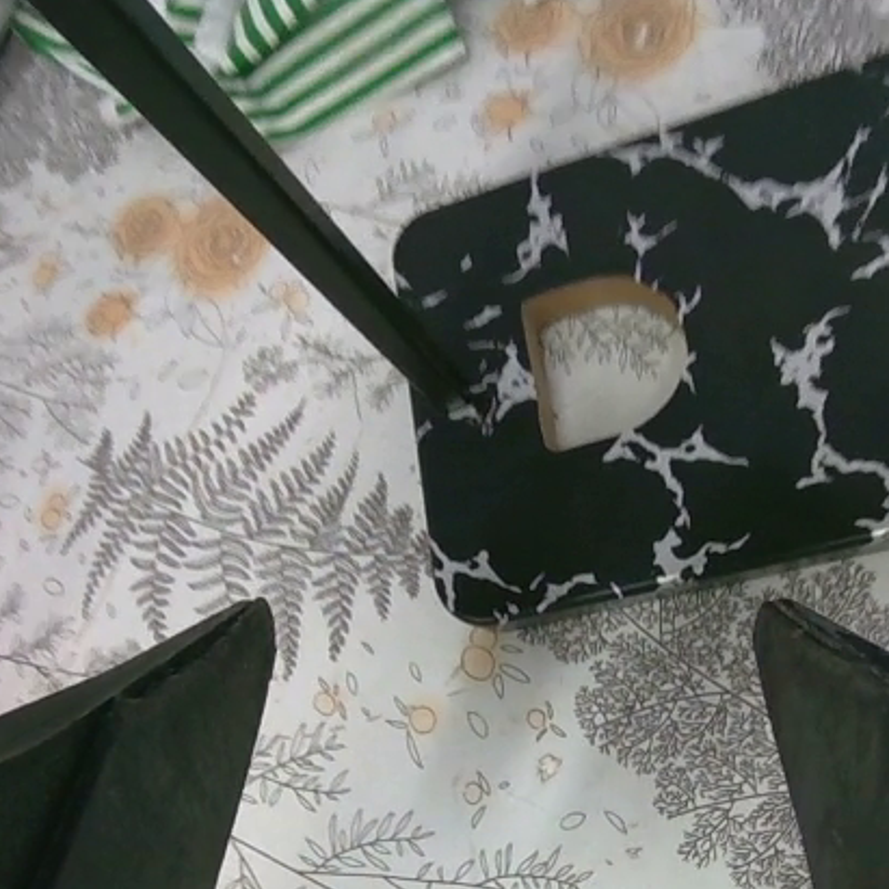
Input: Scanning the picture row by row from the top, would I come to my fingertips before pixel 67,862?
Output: Yes.
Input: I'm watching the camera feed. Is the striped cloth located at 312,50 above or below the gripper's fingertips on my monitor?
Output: The striped cloth located at 312,50 appears above the gripper's fingertips in the photo.
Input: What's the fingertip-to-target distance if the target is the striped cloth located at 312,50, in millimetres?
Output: 259 millimetres from the fingertips.
